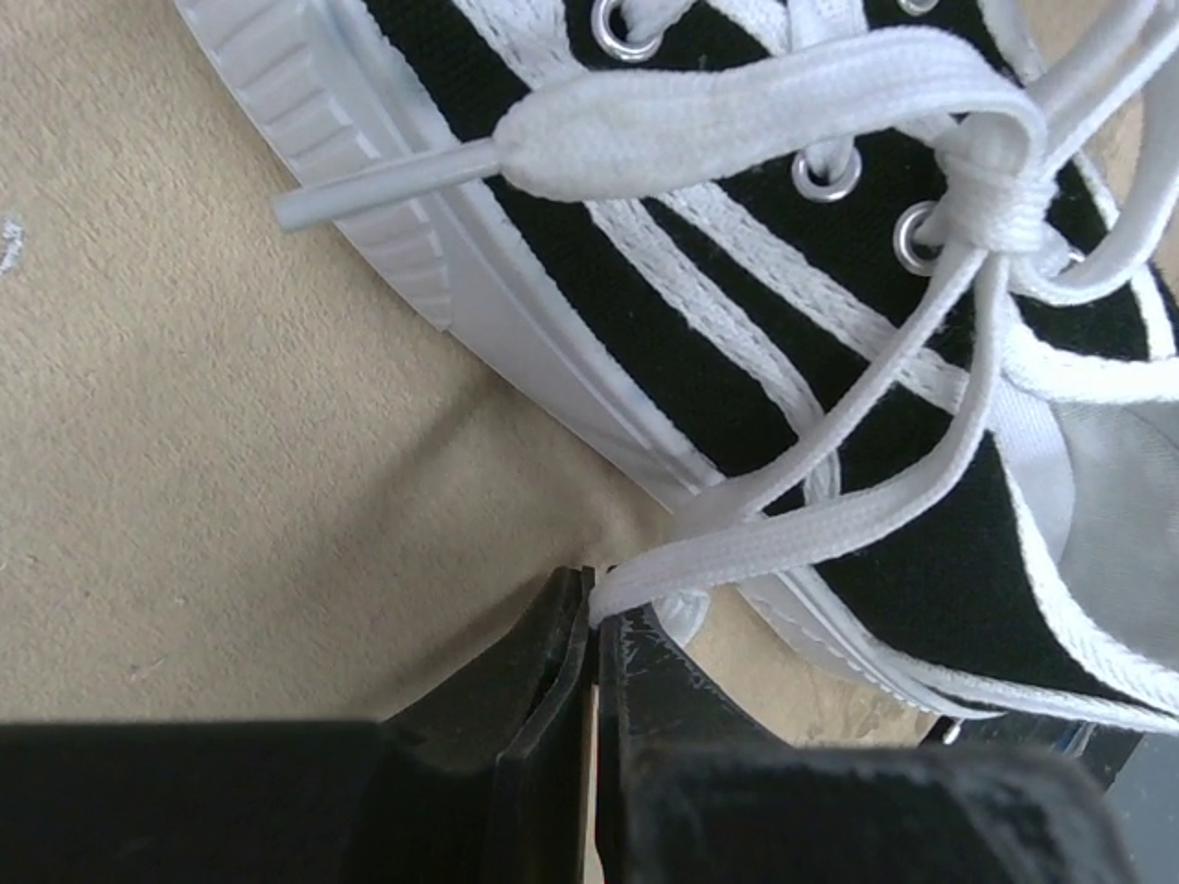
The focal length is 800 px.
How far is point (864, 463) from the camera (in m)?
0.107
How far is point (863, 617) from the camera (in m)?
0.137
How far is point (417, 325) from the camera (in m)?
0.127
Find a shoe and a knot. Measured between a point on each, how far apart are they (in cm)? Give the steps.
Shoe: pixel (741, 210), depth ~ 9.5 cm
Knot: pixel (995, 201), depth ~ 8.8 cm
Offset across the image ~ 2.7 cm
Depth offset = 9.5 - 8.8 = 0.7 cm
Total distance = sqrt(offset across the image**2 + depth offset**2) = sqrt(2.7**2 + 0.7**2) = 2.8 cm
